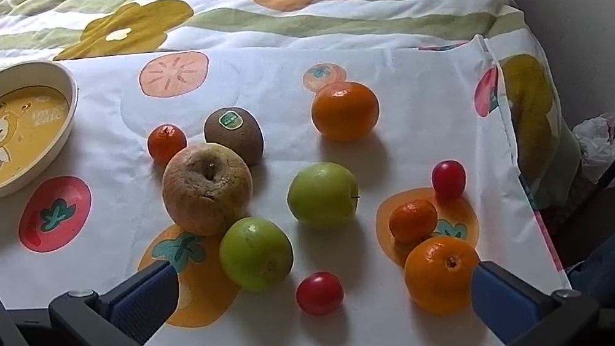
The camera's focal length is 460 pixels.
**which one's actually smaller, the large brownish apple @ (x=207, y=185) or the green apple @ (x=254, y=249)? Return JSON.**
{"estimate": "green apple"}

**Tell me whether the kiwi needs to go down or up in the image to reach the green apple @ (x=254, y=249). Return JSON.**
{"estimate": "down"}

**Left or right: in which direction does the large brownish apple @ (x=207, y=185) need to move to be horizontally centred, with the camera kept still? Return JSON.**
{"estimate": "right"}

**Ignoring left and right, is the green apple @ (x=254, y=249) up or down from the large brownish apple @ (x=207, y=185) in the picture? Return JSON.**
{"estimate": "down"}

